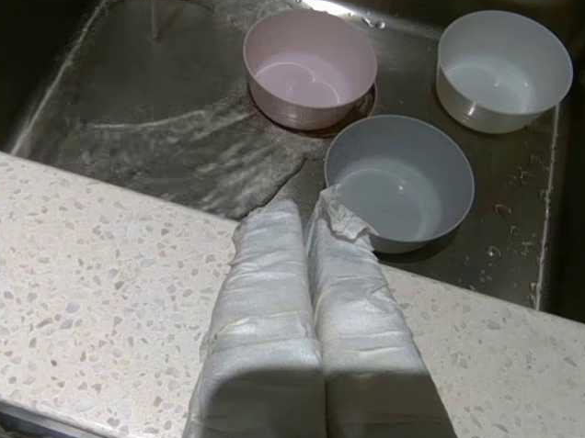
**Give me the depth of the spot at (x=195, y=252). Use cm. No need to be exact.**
24 cm.

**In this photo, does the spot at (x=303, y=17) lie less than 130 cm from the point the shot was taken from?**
Yep.

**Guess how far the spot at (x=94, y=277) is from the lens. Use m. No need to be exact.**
0.23 m.

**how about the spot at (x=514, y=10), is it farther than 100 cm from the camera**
Nope.

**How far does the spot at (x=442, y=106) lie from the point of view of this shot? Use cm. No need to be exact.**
58 cm.

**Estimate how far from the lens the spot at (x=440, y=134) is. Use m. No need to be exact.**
0.51 m.

